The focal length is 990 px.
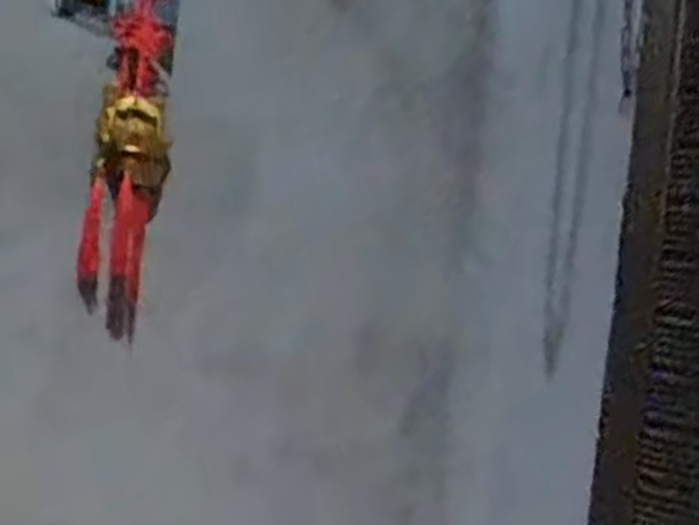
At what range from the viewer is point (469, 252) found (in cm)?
136.0

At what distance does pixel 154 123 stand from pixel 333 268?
36.2 centimetres

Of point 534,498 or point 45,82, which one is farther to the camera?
point 534,498

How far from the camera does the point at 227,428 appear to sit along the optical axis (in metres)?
1.220

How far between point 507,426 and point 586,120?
0.451 meters

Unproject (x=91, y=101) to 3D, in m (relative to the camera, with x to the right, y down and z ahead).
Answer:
(-0.255, -0.159, 1.004)

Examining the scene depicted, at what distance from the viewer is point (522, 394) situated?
1333mm

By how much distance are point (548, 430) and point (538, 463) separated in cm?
5.3

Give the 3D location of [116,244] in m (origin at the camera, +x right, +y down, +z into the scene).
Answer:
(-0.226, -0.017, 0.978)

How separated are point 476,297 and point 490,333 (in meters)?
0.053

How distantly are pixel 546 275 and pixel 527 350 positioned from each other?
0.368 feet

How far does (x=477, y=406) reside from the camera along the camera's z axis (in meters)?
1.369

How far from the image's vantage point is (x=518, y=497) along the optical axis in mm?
1390

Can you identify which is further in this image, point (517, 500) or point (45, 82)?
point (517, 500)

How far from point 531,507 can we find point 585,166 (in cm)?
49.0

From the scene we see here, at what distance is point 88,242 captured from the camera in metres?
0.991

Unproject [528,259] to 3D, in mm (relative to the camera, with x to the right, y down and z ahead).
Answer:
(245, -4, 1350)

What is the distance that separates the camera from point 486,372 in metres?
1.365

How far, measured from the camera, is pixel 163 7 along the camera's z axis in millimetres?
1017

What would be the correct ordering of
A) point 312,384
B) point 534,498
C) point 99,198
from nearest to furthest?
point 99,198 < point 312,384 < point 534,498

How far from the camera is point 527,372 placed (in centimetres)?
133.7

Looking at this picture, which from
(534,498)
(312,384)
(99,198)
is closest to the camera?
(99,198)

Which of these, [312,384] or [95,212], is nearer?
[95,212]
